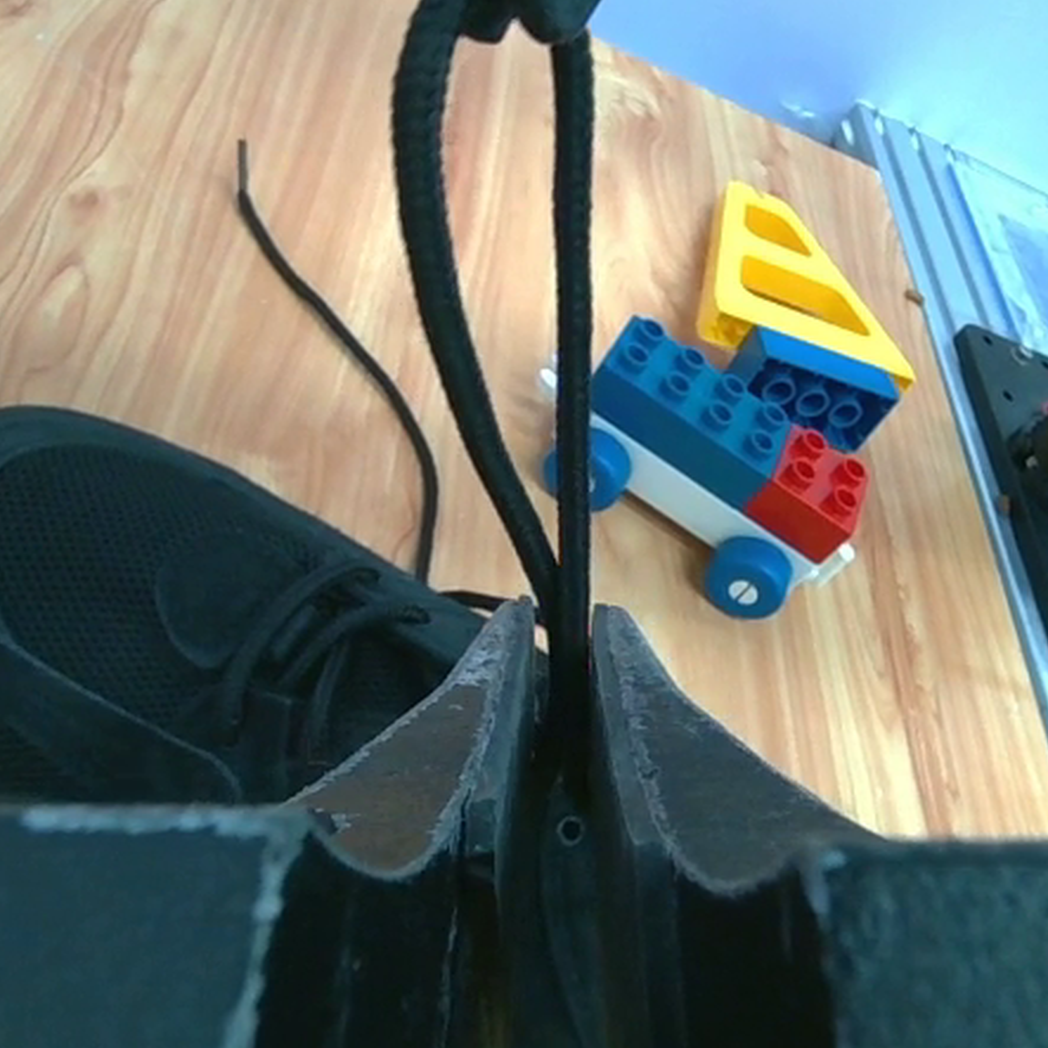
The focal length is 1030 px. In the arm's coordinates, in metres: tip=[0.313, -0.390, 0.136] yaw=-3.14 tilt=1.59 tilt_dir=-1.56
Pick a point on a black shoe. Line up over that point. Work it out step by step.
Black shoe: at (138, 639)
Going straight down, the gripper lands at: (362, 894)
Offset right in the picture ≈ -0.059 m
Offset up in the picture ≈ 0.015 m
Picture right, in the arm's axes = (cos(yaw), sin(yaw)) = (cos(-3.14), sin(-3.14)) = (-1.000, -0.002)
Picture up, in the arm's axes = (-sin(yaw), cos(yaw)) = (0.002, -1.000)
Move = offset right × picture right + offset up × picture up = -0.059 × (-1.000, -0.002) + 0.015 × (0.002, -1.000) = (0.059, -0.015) m
Target = tip + move = (0.313, -0.390) + (0.059, -0.015) = (0.372, -0.405) m
Distance to move = √(0.059² + (-0.015)²) = 0.061 m
Lined up before moving (within 0.02 m)? 0.061 ≥ 0.02, so no
